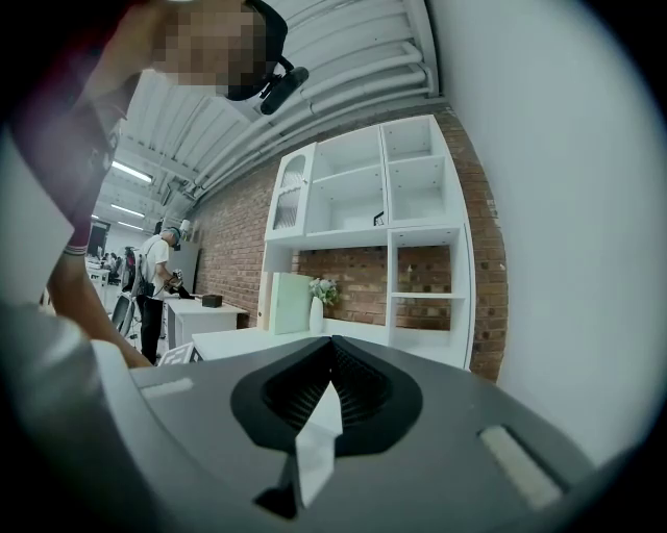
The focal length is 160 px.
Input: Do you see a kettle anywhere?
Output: No
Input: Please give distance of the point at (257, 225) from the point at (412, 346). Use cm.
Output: 160.9
